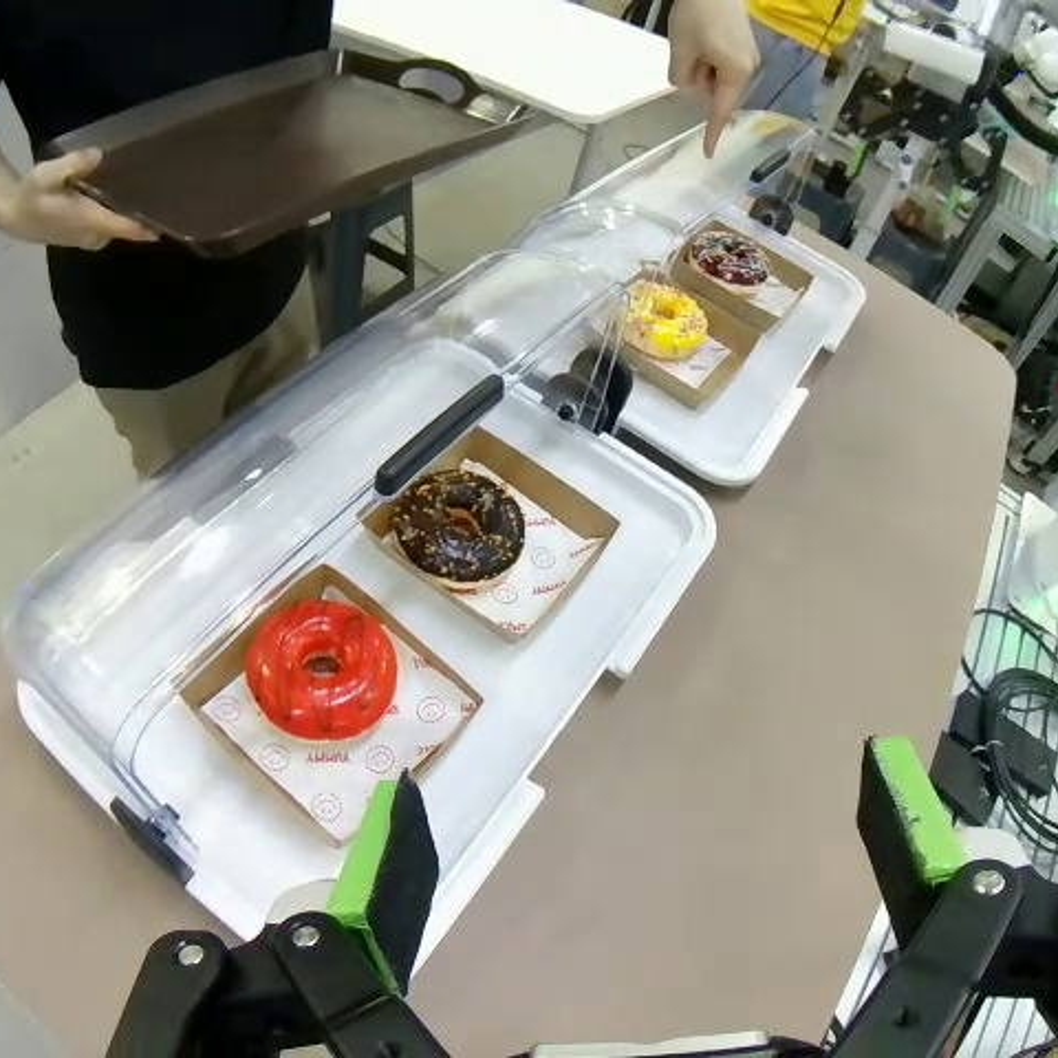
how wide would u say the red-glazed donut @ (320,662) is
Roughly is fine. 9 cm
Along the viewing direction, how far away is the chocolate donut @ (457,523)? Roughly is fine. 59 cm
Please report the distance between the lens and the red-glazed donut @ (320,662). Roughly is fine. 50 cm
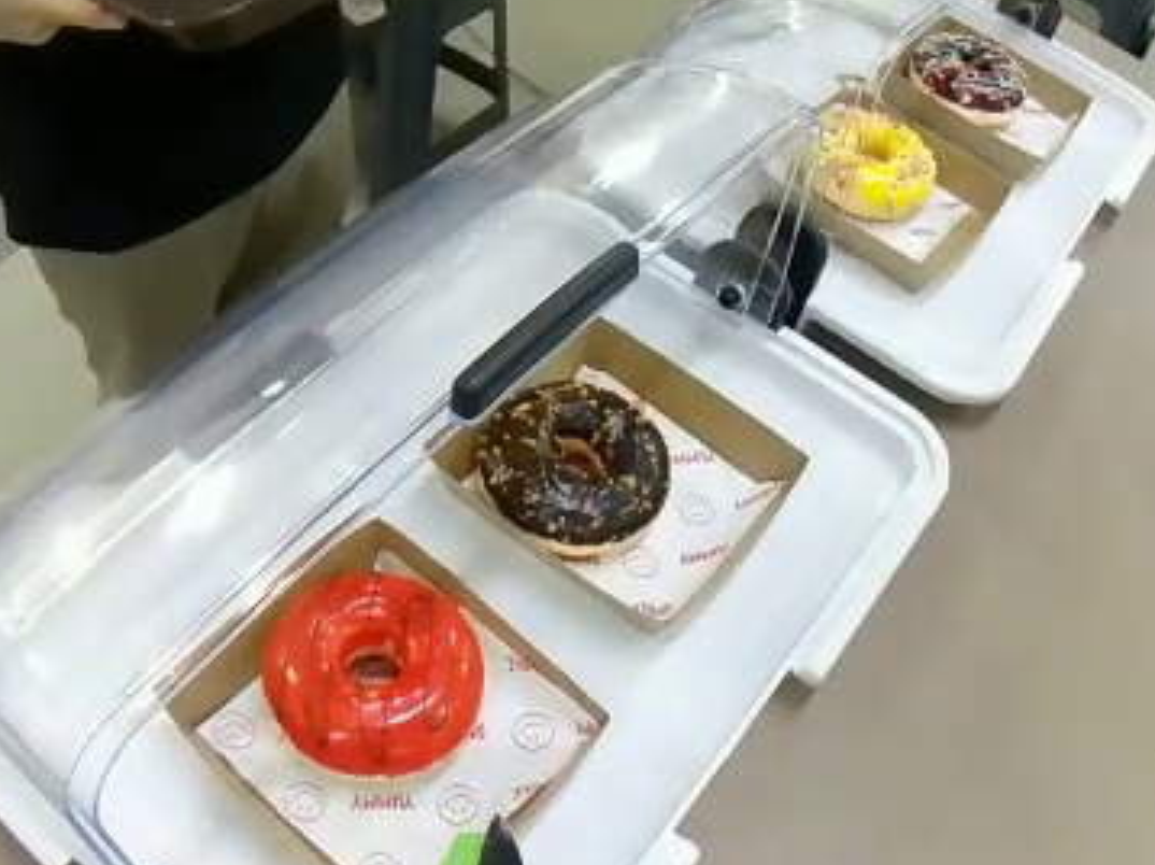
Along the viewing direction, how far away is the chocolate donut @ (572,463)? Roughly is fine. 59 cm
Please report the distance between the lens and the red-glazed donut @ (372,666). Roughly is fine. 49 cm
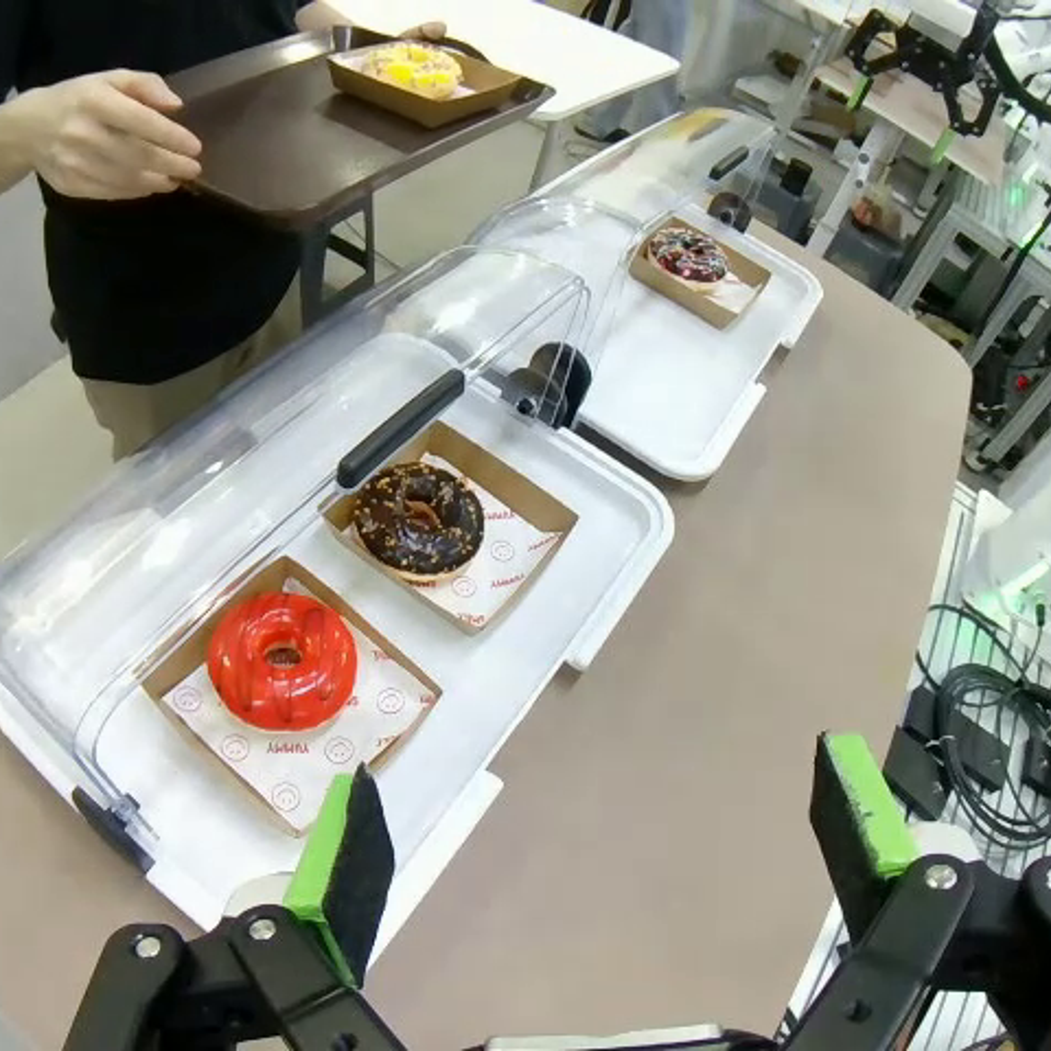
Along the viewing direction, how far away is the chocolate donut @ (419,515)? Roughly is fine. 59 cm
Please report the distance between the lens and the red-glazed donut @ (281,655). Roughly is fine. 50 cm
